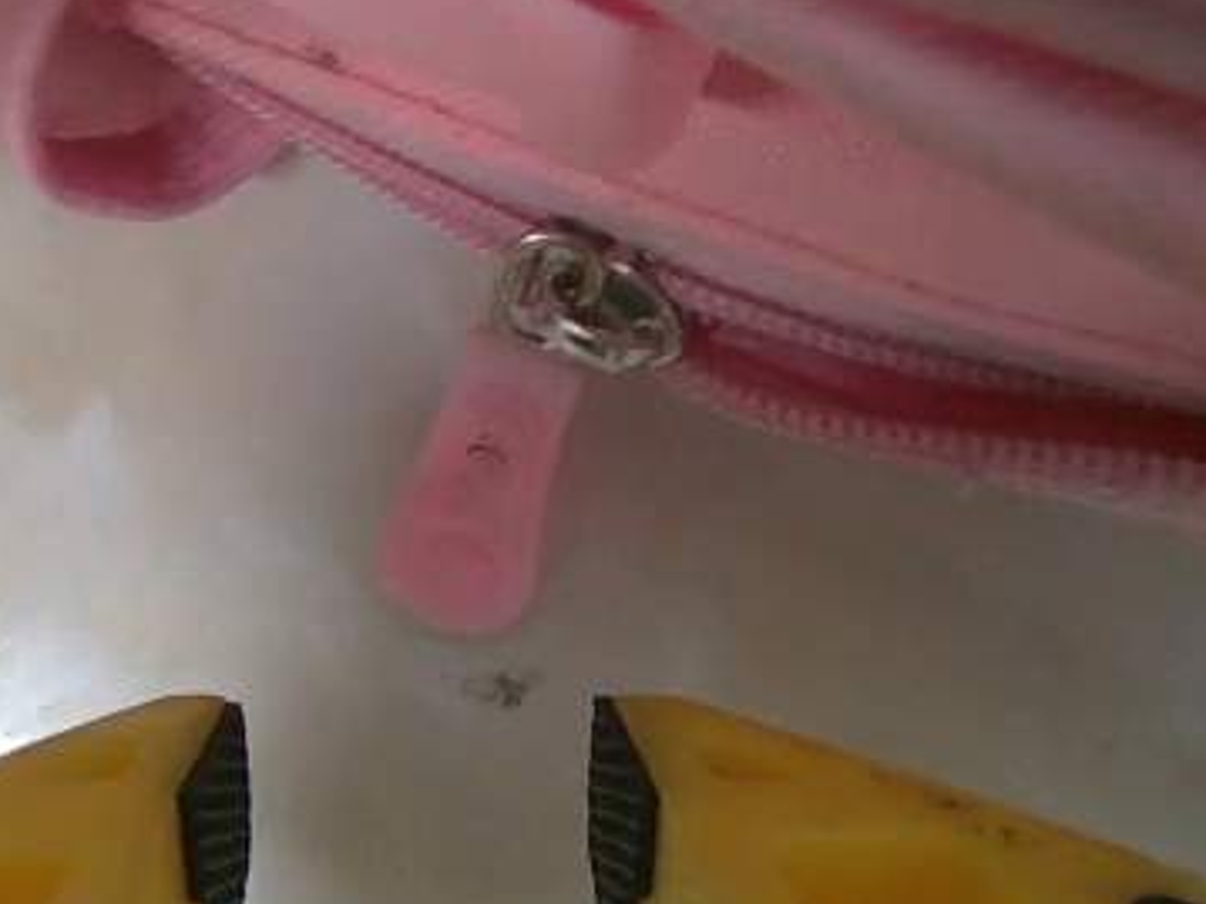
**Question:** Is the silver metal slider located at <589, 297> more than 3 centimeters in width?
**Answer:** No.

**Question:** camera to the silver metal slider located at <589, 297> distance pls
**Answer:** 9.6 centimeters.

